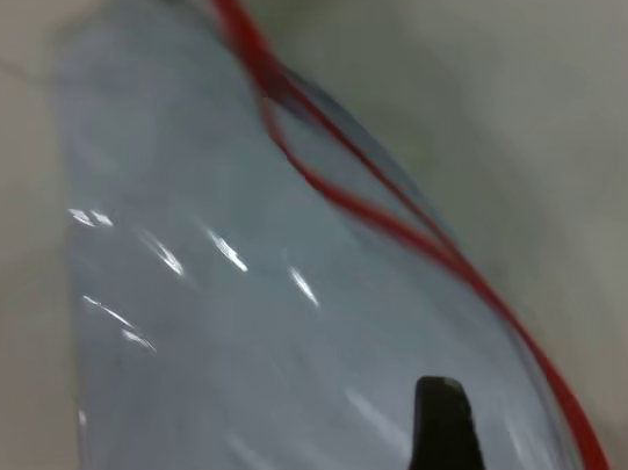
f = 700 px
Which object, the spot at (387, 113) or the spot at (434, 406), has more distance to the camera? The spot at (387, 113)
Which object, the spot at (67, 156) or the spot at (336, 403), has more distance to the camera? The spot at (67, 156)
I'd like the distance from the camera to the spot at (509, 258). About 30.6 cm
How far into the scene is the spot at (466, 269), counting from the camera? About 30.9 cm
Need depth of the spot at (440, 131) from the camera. About 33.0 cm
